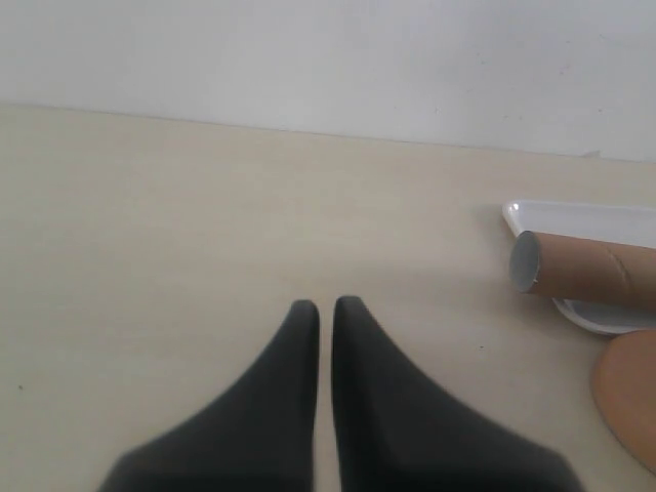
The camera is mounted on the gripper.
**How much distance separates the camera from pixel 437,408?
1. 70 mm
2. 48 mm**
1

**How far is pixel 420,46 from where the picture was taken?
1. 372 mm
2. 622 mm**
2

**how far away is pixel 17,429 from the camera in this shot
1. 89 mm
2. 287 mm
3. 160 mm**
2

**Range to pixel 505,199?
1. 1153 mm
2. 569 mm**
2

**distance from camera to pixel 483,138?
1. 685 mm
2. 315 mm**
1

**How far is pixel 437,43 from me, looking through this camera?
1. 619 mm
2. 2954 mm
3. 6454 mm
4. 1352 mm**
1

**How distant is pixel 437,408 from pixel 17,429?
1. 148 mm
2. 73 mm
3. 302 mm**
3

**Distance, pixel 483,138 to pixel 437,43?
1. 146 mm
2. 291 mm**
1

